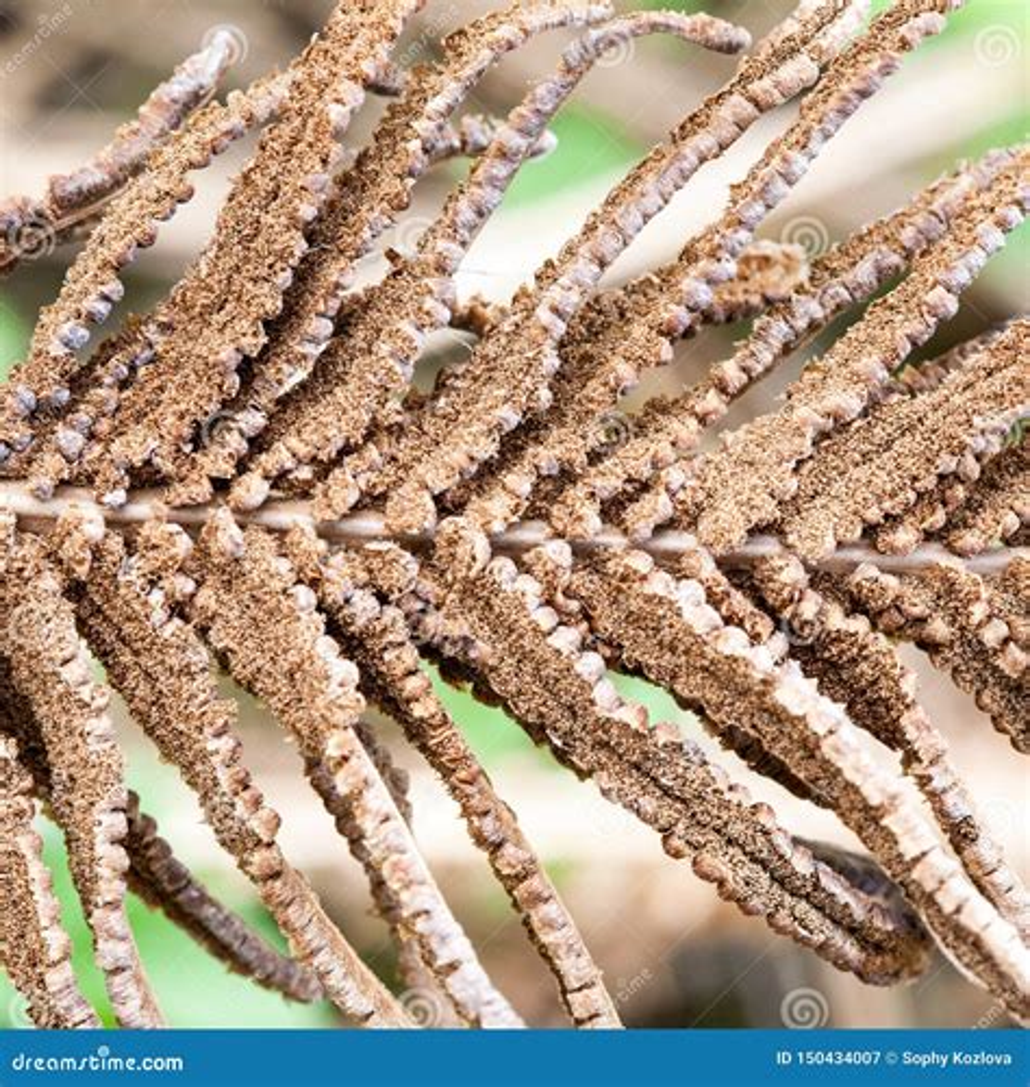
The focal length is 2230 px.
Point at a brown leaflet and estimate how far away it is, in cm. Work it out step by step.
Position in the image: (655, 770)
Edges: (429, 575), (907, 975)
Size in the image = sqrt((907 - 429)^2 + (975 - 575)^2) = 623 px
Actual size ≈ 4.2 cm
Distance = focal length * actual size / size in the image = 2230 * 4.2 / 623 = 15.0 cm
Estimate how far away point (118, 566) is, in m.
0.150
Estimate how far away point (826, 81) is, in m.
0.155
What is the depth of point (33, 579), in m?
0.150
